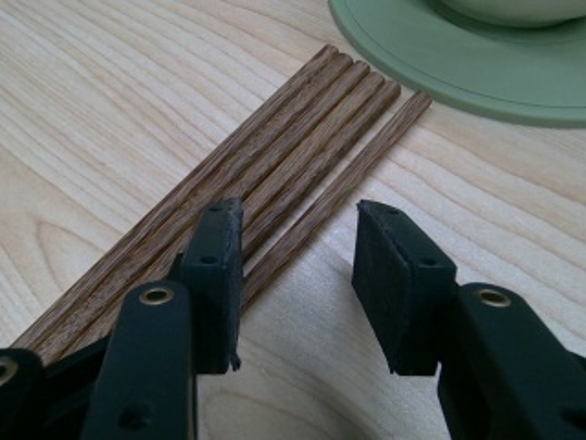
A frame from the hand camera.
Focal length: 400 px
farther target (point [460, 22], the wooden sticks @ [282, 156]) = point [460, 22]
greater camera distance (point [374, 356], point [114, 99]) = point [114, 99]
the wooden sticks @ [282, 156] to point [206, 77] dist (inches) = 2
